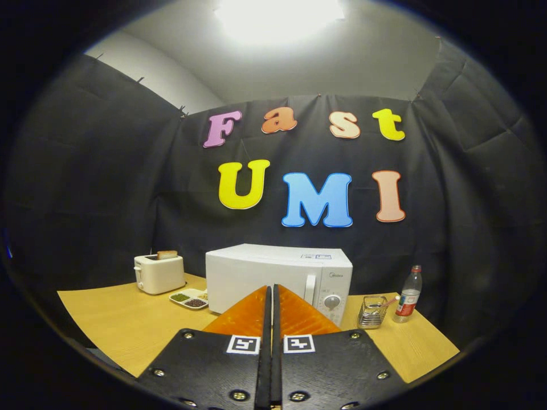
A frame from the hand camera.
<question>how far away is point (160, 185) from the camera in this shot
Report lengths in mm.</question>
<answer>roughly 1103 millimetres</answer>
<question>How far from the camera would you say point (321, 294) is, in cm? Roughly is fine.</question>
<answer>roughly 38 centimetres</answer>
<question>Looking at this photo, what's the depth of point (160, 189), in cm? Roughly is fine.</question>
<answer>roughly 110 centimetres</answer>
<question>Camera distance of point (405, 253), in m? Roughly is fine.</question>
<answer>roughly 0.69 metres</answer>
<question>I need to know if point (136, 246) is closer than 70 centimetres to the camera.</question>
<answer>no</answer>
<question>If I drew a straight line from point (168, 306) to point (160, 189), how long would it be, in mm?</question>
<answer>roughly 920 millimetres</answer>
